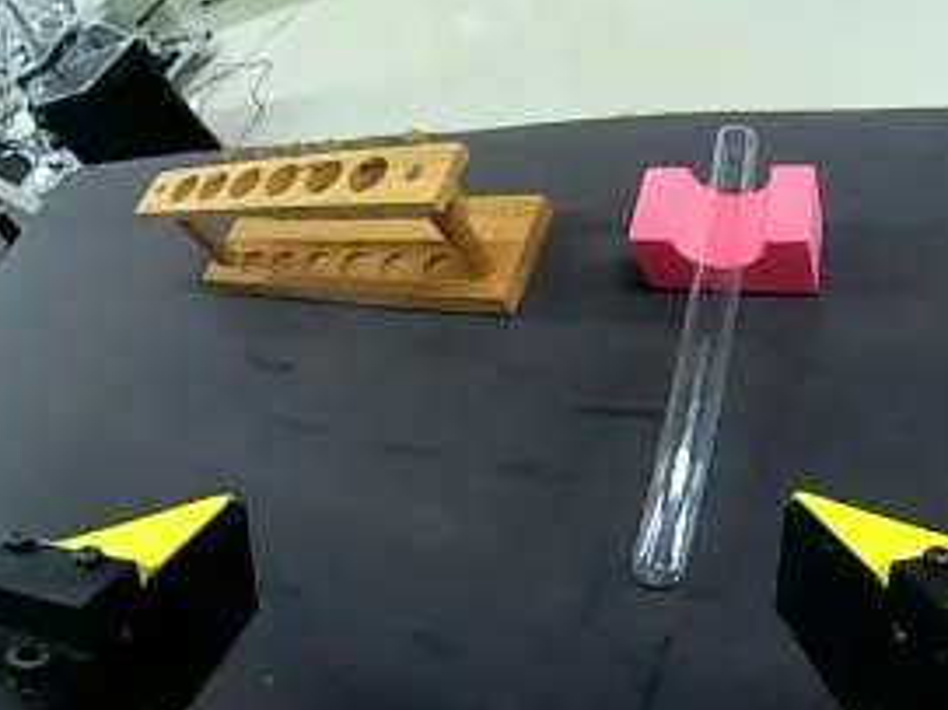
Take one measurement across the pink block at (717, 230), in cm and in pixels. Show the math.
Physical span ≈ 8.1 cm
Edges: (631, 230), (820, 230)
Apparent span = 820 - 631 = 189 px
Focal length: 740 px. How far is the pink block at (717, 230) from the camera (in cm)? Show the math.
Distance from the camera = focal length * physical span / apparent span = 740 * 8.1 / 189 = 31.7 cm
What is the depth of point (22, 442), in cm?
45.7
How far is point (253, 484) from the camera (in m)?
0.354
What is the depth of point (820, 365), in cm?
28.5
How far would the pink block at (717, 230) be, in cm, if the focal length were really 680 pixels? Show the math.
Distance from the camera = focal length * physical span / apparent span = 680 * 8.1 / 189 = 29.1 cm
